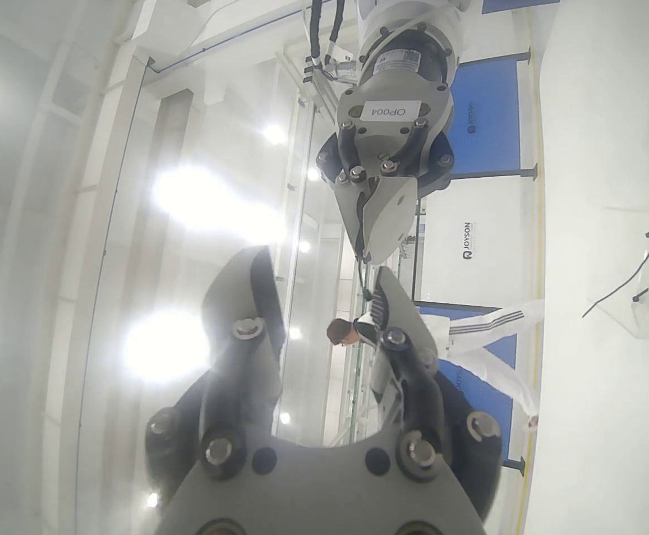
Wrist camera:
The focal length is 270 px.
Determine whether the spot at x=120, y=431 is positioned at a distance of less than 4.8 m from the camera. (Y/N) Y
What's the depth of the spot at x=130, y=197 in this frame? 3.84 m
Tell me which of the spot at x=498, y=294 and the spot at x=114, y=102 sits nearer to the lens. The spot at x=498, y=294
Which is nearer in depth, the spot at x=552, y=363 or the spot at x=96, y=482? The spot at x=552, y=363
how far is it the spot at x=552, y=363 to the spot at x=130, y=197 4.84 m
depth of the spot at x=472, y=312 2.74 m
